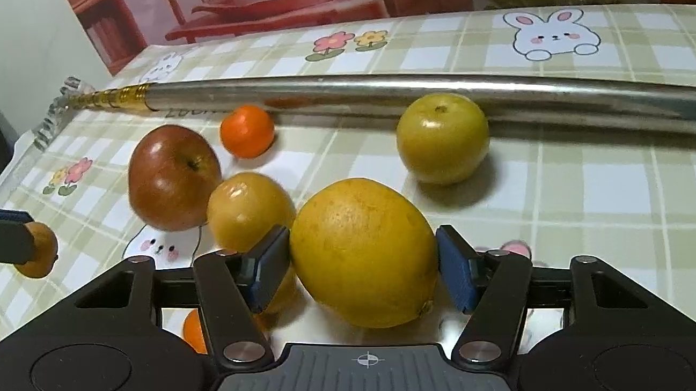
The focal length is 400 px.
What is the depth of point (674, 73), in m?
0.213
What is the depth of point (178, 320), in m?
0.169
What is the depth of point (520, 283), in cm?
8.0
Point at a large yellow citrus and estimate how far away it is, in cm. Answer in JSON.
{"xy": [363, 251], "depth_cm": 12.0}
